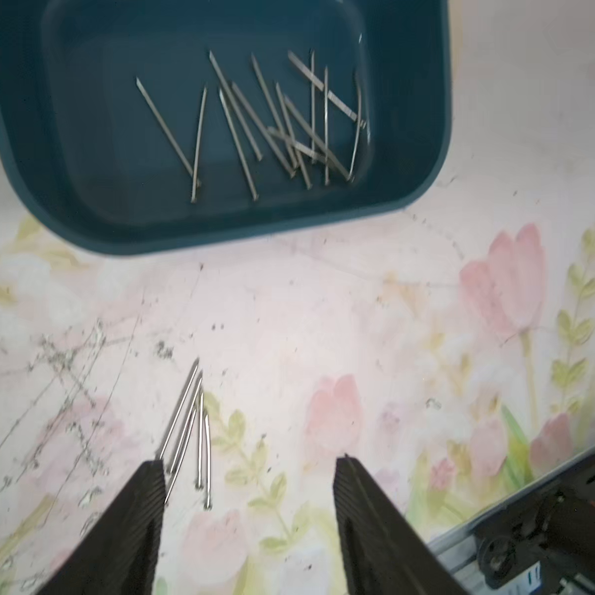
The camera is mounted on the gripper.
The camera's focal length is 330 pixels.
**Need the vertical delta between the gripper's pointing axis and the thin grey metal nail at (221, 89) in end-effector coordinates. (in mm) Format: JSON Count down as positive.**
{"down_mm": -99}

**Tell me how much farther the gripper must advance to line up with the thin grey metal nail at (221, 89). (in mm) Format: JSON**
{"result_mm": 197}

**By how much, and which way, is the thin grey metal nail at (221, 89) off to the side of the gripper, in mm? Format: JSON Positive means right.**
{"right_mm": -19}

